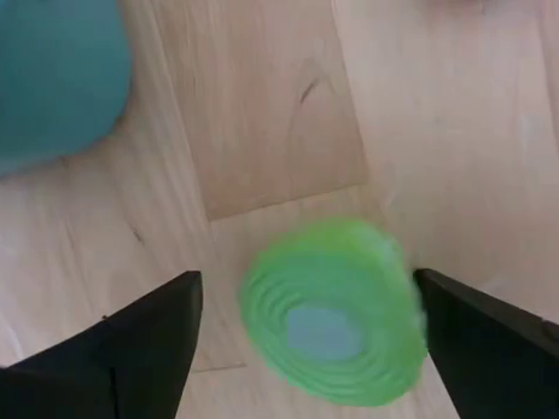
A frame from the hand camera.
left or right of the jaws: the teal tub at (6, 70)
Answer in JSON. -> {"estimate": "left"}
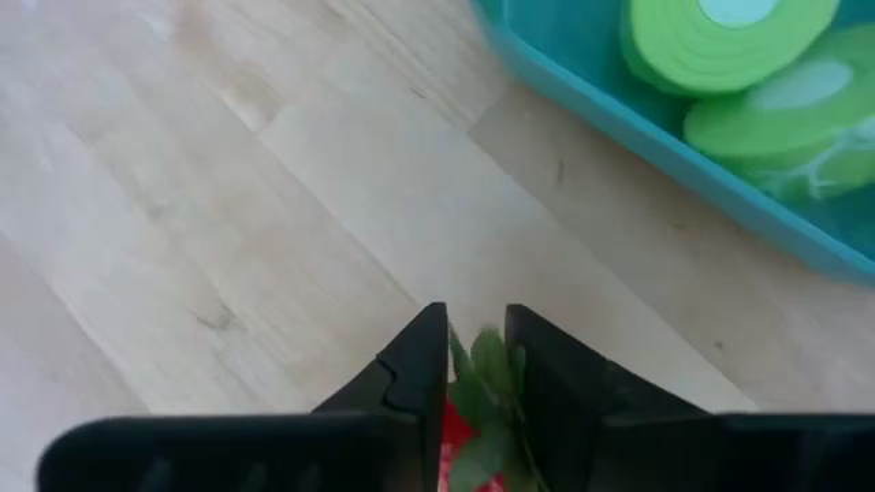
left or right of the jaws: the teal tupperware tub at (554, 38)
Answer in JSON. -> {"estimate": "right"}
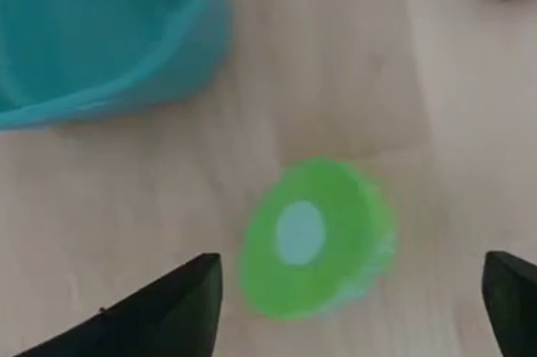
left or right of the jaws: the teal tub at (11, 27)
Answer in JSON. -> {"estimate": "left"}
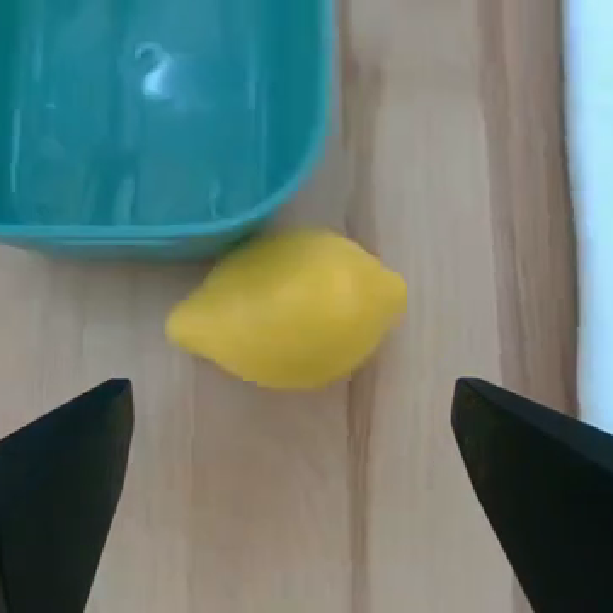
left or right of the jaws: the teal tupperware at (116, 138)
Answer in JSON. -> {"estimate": "left"}
